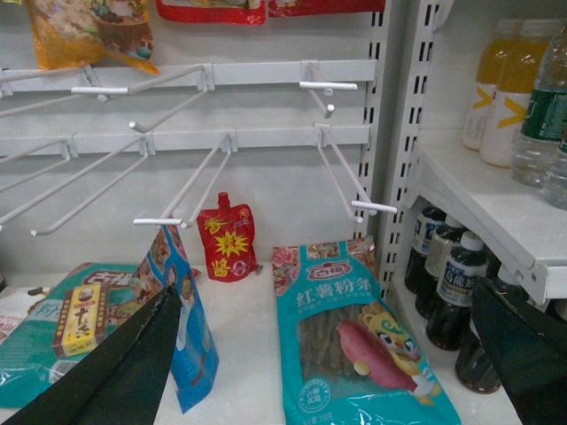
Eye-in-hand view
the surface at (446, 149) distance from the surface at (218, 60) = 382 millimeters
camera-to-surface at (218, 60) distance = 523 millimeters
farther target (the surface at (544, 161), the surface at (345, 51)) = The surface at (345, 51)
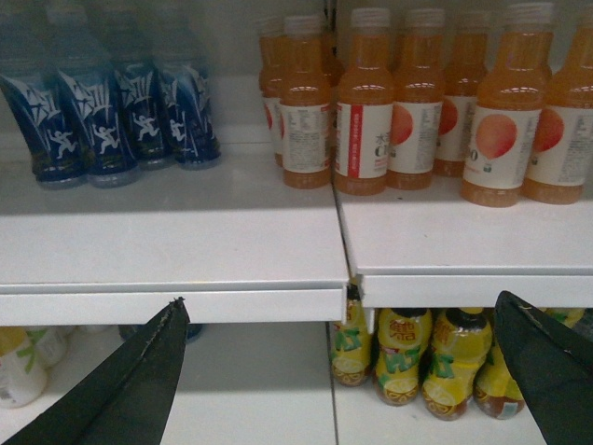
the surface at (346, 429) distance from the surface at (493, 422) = 203 millimeters
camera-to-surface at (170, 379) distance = 87 millimeters
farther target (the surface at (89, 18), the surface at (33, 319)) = The surface at (89, 18)
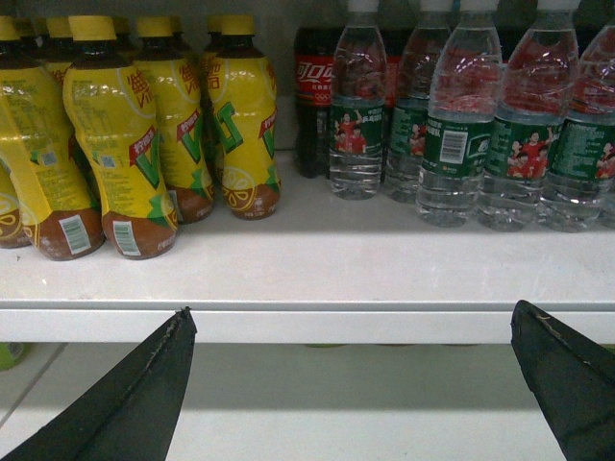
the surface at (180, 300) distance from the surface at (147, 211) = 88 millimeters
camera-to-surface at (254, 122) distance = 376 millimeters
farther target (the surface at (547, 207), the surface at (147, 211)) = The surface at (547, 207)
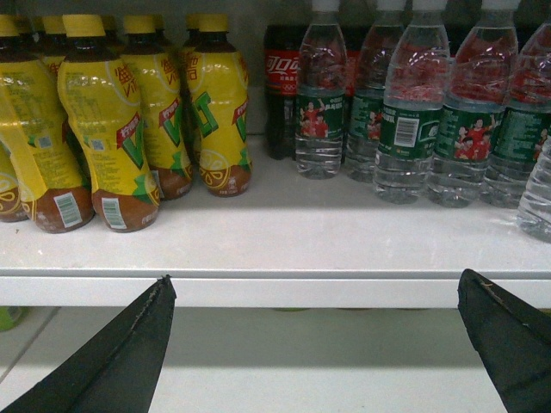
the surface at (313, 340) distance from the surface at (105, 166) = 396 millimeters
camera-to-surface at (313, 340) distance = 548 millimeters
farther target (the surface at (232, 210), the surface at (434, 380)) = The surface at (434, 380)
